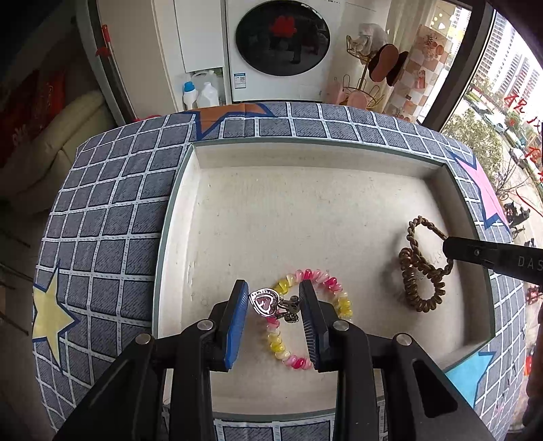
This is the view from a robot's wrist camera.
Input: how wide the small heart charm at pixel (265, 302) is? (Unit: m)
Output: 0.017 m
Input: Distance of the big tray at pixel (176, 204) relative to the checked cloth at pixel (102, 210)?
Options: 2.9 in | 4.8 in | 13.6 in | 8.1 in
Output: 4.8 in
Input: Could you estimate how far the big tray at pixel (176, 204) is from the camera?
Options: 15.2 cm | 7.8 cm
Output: 15.2 cm
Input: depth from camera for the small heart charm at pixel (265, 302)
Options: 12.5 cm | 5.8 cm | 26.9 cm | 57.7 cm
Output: 12.5 cm
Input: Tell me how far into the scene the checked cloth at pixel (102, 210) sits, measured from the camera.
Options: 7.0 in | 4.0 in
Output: 7.0 in
